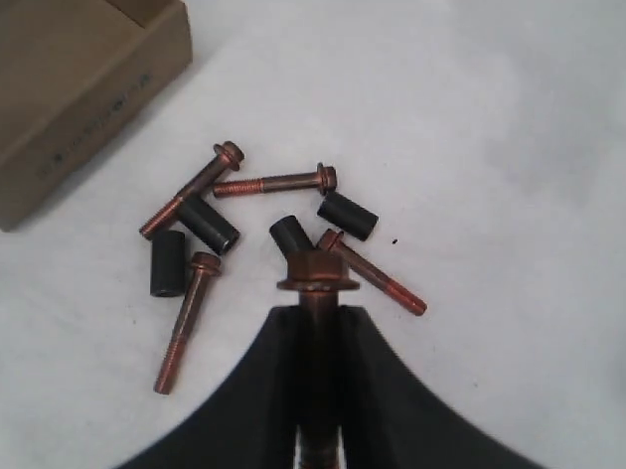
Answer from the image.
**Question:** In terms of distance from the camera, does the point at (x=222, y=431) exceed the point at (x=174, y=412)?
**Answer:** no

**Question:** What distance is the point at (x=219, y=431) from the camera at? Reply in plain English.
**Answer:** 6.9 cm or so.

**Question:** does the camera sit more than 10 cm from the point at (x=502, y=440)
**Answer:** yes

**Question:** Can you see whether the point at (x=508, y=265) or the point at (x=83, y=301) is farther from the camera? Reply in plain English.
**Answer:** I'd go with the point at (x=508, y=265).

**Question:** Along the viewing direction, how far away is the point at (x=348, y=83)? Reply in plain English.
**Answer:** Its depth is about 33.9 cm.

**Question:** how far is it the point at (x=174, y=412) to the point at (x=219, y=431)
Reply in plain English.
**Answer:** approx 21.4 cm

